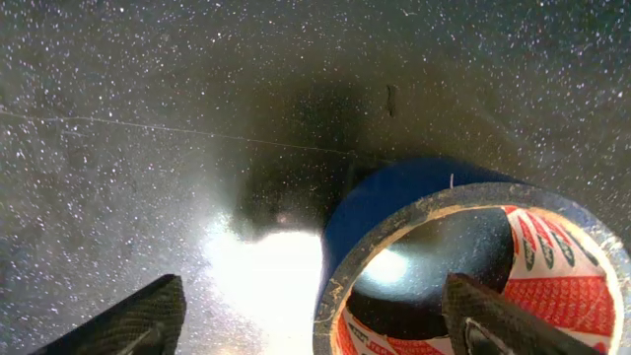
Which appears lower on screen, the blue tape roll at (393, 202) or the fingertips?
the fingertips
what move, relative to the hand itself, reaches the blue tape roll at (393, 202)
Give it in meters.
0.022 m right, 0.025 m up, 0.004 m forward
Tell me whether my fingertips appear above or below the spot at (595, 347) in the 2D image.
above
